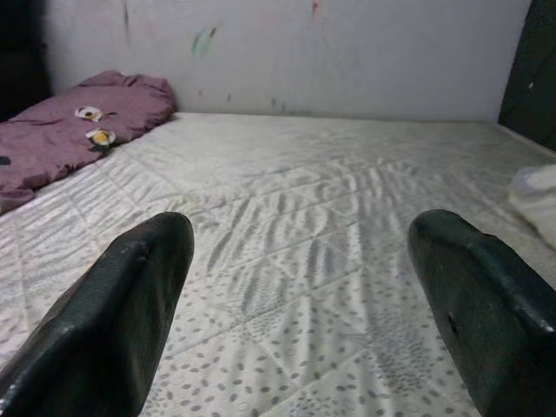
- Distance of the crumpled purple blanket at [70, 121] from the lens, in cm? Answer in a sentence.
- From where the picture was taken, the crumpled purple blanket at [70, 121] is about 116.9 centimetres away.
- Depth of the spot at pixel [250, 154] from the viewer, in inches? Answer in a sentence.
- Relative to the camera, the spot at pixel [250, 154] sits at a depth of 37.7 inches.
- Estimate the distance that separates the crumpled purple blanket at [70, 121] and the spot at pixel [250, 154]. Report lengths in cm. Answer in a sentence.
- The 3D distance between the crumpled purple blanket at [70, 121] and the spot at pixel [250, 154] comes to 66.0 centimetres.
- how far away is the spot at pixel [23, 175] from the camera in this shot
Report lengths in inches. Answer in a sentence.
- In camera coordinates, the spot at pixel [23, 175] has a depth of 29.4 inches.
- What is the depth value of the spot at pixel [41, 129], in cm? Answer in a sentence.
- The spot at pixel [41, 129] appears at a camera distance of 108.8 centimetres.
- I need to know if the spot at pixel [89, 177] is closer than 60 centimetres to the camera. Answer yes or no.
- no
